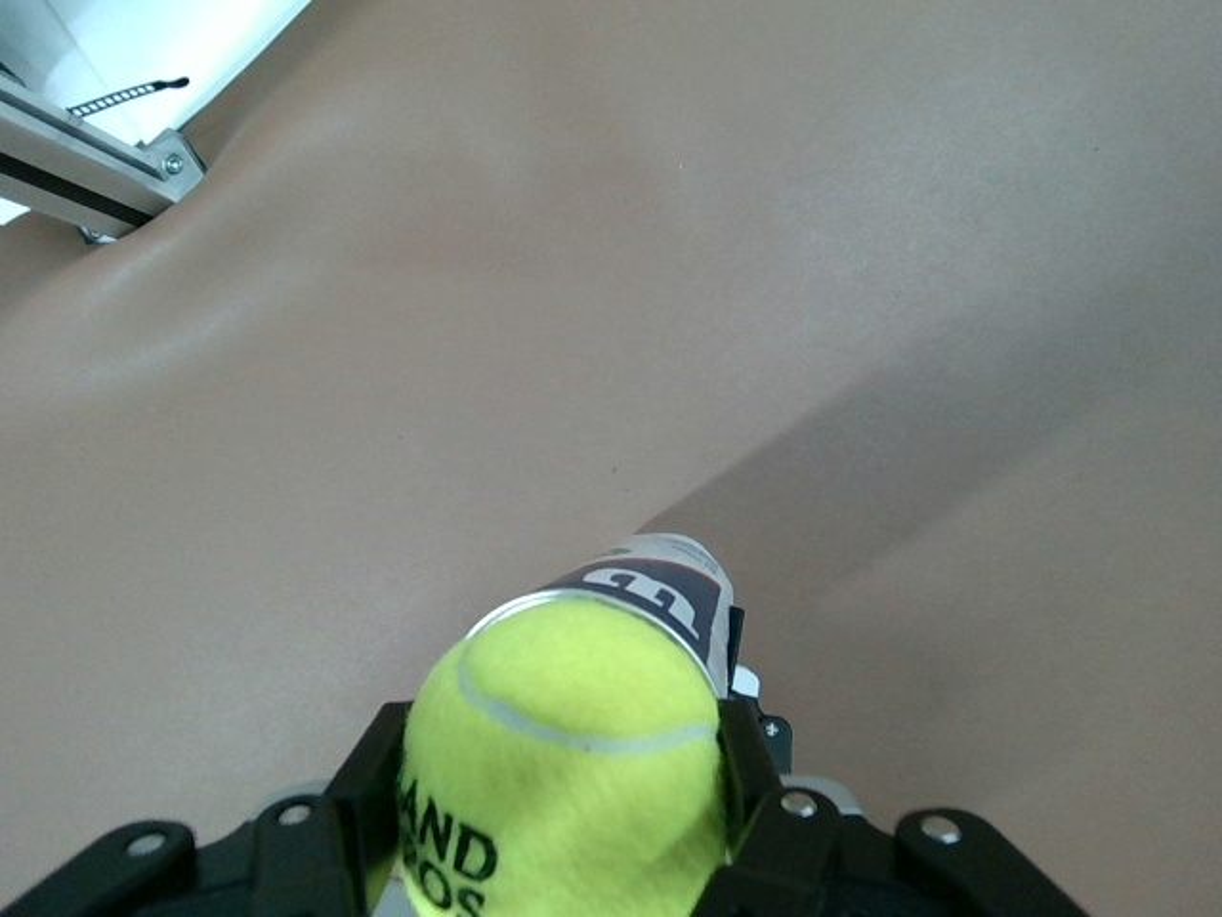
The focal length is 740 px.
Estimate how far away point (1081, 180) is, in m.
0.363
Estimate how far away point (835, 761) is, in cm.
38.2
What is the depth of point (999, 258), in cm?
36.8
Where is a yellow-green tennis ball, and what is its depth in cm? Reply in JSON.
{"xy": [562, 774], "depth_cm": 11.5}
